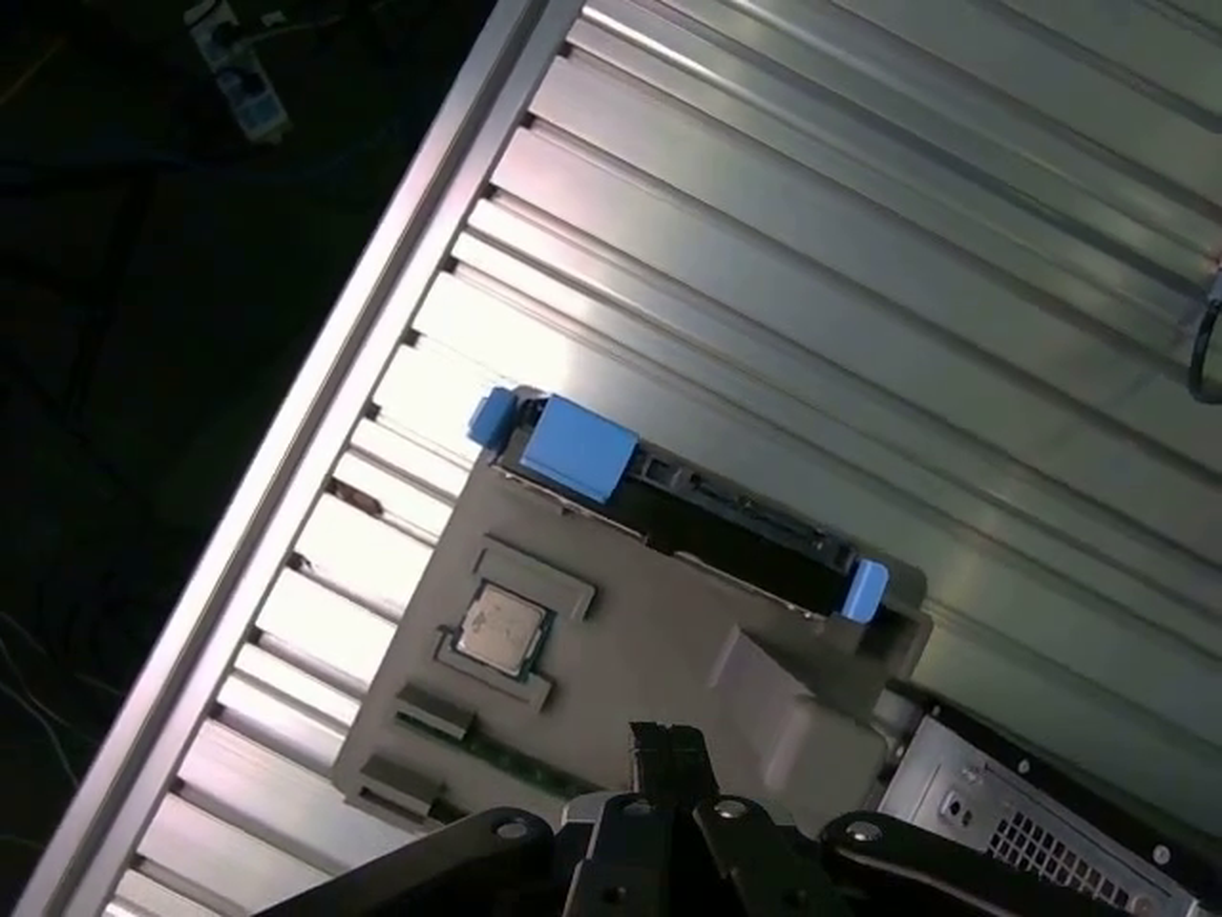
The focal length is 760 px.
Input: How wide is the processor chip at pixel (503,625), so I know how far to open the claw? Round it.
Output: About 4cm
